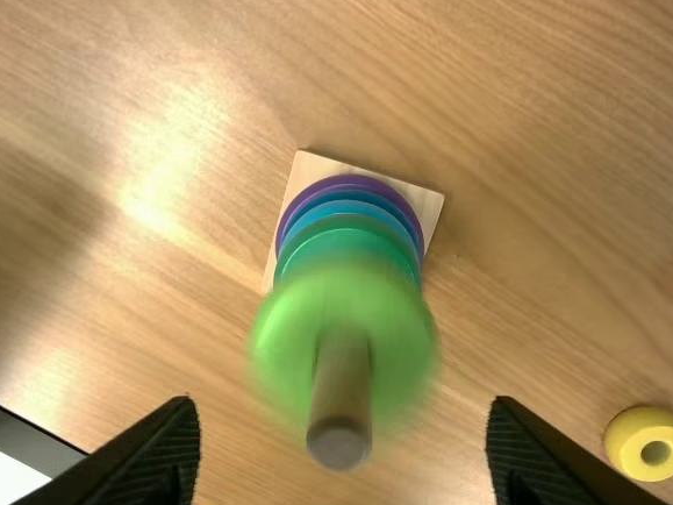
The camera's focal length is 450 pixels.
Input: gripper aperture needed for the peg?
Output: 0.013 metres
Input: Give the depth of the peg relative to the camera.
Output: Roughly 0.096 metres from the viewpoint.
